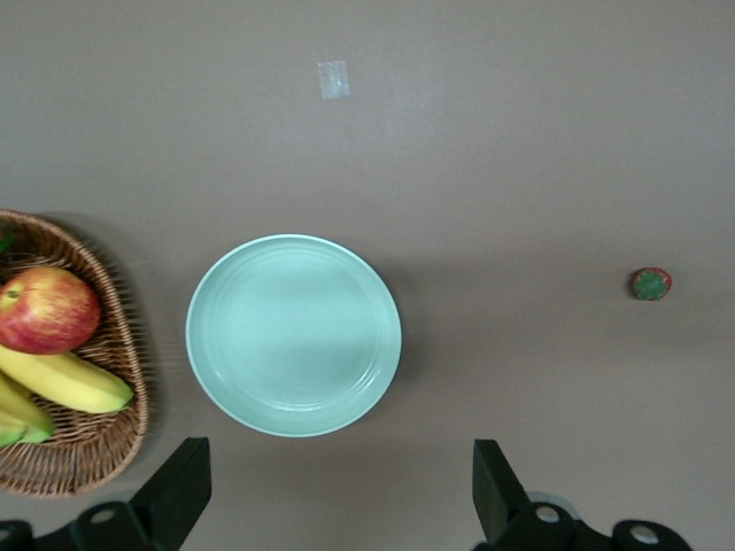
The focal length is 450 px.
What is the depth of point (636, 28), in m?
0.383
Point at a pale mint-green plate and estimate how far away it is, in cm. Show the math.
Pixel: (294, 324)
Opposite edges: (186, 335), (400, 335)
Apparent size = 400 - 186 = 214 px
True size ≈ 19.7 cm
Depth = focal length * true size / apparent size = 450 * 19.7 / 214 = 41.4 cm
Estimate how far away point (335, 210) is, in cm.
41.3
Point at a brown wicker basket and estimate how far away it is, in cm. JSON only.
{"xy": [90, 448], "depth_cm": 44.4}
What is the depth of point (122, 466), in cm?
42.6
